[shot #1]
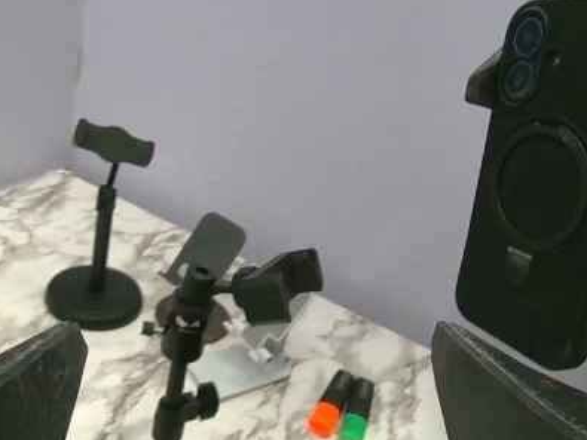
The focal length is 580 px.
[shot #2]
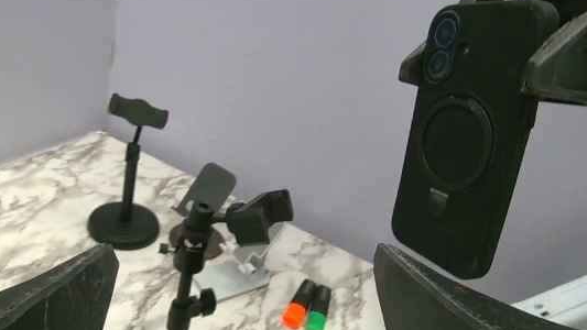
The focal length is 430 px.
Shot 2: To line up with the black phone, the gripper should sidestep right.
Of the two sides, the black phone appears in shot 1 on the right.
